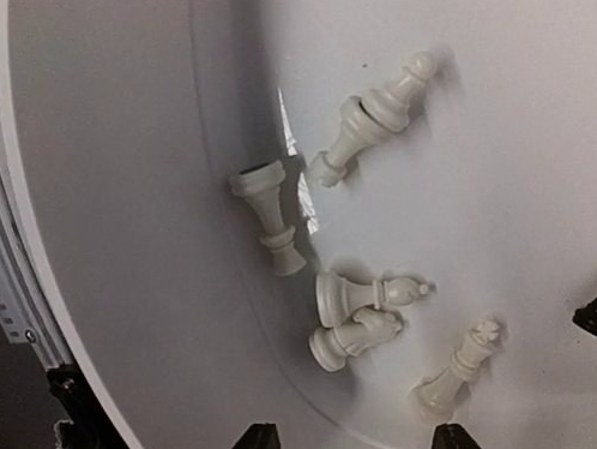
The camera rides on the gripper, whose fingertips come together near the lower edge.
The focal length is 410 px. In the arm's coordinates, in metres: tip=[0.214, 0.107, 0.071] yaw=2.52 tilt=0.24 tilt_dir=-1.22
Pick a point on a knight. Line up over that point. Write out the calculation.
Knight: pixel (355, 339)
Where the gripper would land: (384, 338)
Gap right in the image ≈ -0.011 m
Gap up in the image ≈ 0.001 m
Image right, in the arm's axes = (cos(yaw), sin(yaw)) = (cos(2.52), sin(2.52)) = (-0.813, 0.582)
Image up, in the arm's axes = (-sin(yaw), cos(yaw)) = (-0.582, -0.813)
Move = gap right × image right + gap up × image up = -0.011 × (-0.813, 0.582) + 0.001 × (-0.582, -0.813) = (0.008, -0.007) m
Target = tip + move = (0.214, 0.107) + (0.008, -0.007) = (0.222, 0.100) m
Length of the move = √(0.008² + (-0.007)²) = 0.011 m
Lined up before moving (within 0.02 m)? 0.011 < 0.02, so yes
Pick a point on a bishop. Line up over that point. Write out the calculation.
Bishop: pixel (367, 294)
Where the gripper would land: (384, 338)
Gap right in the image ≈ -0.006 m
Gap up in the image ≈ 0.018 m
Image right, in the arm's axes = (cos(yaw), sin(yaw)) = (cos(2.52), sin(2.52)) = (-0.813, 0.582)
Image up, in the arm's axes = (-sin(yaw), cos(yaw)) = (-0.582, -0.813)
Move = gap right × image right + gap up × image up = -0.006 × (-0.813, 0.582) + 0.018 × (-0.582, -0.813) = (-0.006, -0.018) m
Target = tip + move = (0.214, 0.107) + (-0.006, -0.018) = (0.208, 0.089) m
Length of the move = √((-0.006)² + (-0.018)²) = 0.019 m
Lined up before moving (within 0.02 m)? 0.019 < 0.02, so yes
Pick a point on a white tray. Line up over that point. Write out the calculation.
White tray: pixel (115, 184)
Where the gripper would land: (384, 338)
Gap right in the image ≈ -0.065 m
Gap up in the image ≈ 0.065 m
Image right, in the arm's axes = (cos(yaw), sin(yaw)) = (cos(2.52), sin(2.52)) = (-0.813, 0.582)
Image up, in the arm's axes = (-sin(yaw), cos(yaw)) = (-0.582, -0.813)
Move = gap right × image right + gap up × image up = -0.065 × (-0.813, 0.582) + 0.065 × (-0.582, -0.813) = (0.015, -0.091) m
Target = tip + move = (0.214, 0.107) + (0.015, -0.091) = (0.229, 0.016) m
Length of the move = √(0.015² + (-0.091)²) = 0.092 m
Lined up before moving (within 0.02 m)? 0.092 ≥ 0.02, so no
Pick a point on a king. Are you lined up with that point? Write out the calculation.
King: pixel (457, 376)
Where the gripper would land: (384, 338)
Gap right in the image ≈ 0.028 m
Gap up in the image ≈ -0.015 m
Image right, in the arm's axes = (cos(yaw), sin(yaw)) = (cos(2.52), sin(2.52)) = (-0.813, 0.582)
Image up, in the arm's axes = (-sin(yaw), cos(yaw)) = (-0.582, -0.813)
Move = gap right × image right + gap up × image up = 0.028 × (-0.813, 0.582) + (-0.015) × (-0.582, -0.813) = (-0.014, 0.028) m
Target = tip + move = (0.214, 0.107) + (-0.014, 0.028) = (0.200, 0.135) m
Length of the move = √((-0.014)² + 0.028²) = 0.031 m
Lined up (within 0.02 m)? 0.031 ≥ 0.02, so no
